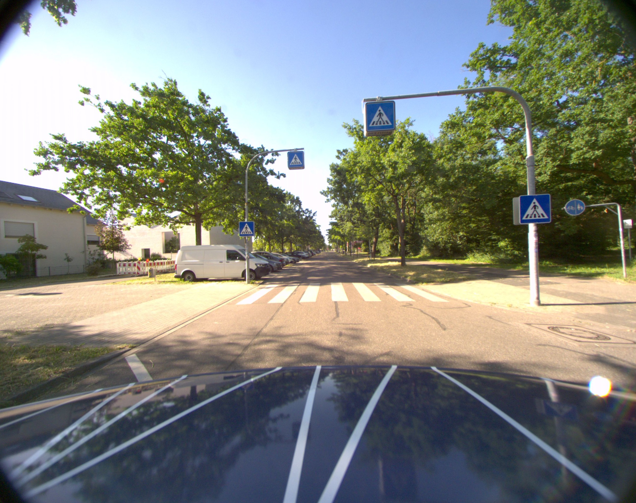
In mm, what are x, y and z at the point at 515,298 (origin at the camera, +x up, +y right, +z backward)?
(-1441, 6386, -7266)

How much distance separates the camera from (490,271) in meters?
13.6

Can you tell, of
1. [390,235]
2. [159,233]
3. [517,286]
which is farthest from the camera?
[159,233]

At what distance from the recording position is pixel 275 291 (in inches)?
386

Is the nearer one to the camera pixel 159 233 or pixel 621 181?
pixel 621 181

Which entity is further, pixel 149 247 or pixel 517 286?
pixel 149 247

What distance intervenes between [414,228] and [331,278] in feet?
123

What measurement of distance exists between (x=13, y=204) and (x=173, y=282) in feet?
69.8

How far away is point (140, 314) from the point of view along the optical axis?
6.57 m

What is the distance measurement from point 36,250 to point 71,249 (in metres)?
4.80

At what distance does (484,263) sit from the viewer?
706 inches

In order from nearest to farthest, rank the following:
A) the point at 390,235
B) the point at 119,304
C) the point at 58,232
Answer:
the point at 119,304 → the point at 58,232 → the point at 390,235

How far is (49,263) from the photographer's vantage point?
2254cm

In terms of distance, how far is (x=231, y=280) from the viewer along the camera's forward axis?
40.4ft

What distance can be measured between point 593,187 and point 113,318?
2721cm

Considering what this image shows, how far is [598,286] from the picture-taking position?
8.13m

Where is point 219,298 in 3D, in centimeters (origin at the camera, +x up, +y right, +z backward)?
(-170, -385, -860)

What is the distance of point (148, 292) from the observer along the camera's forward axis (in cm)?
1006

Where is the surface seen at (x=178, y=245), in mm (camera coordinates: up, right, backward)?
(1712, -28365, -44907)

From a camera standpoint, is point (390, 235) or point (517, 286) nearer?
point (517, 286)

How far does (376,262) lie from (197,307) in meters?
20.0

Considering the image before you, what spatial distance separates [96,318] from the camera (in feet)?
20.6

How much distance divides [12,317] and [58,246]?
24785mm
